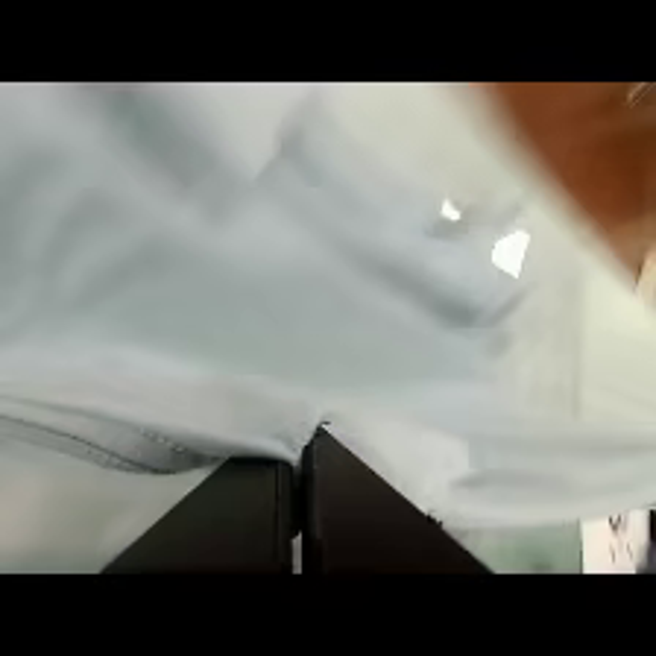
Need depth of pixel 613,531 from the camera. Roughly 92.4 cm.
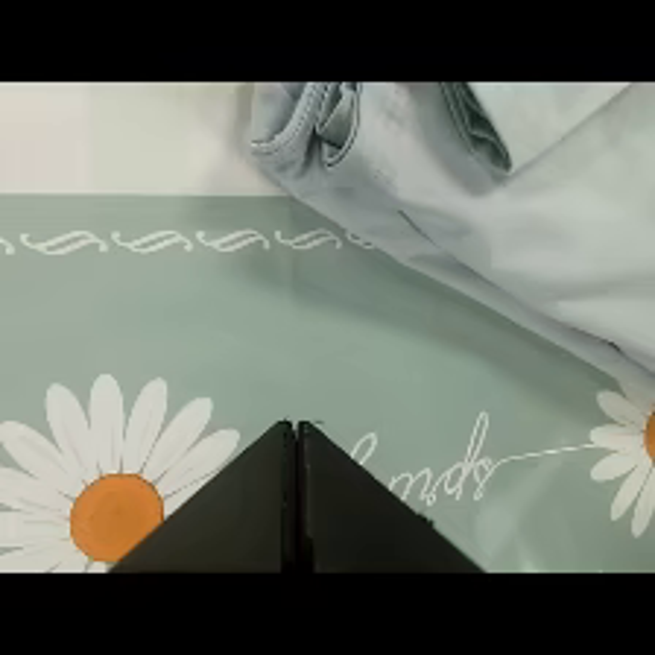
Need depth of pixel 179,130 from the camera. Roughly 28.8 cm.
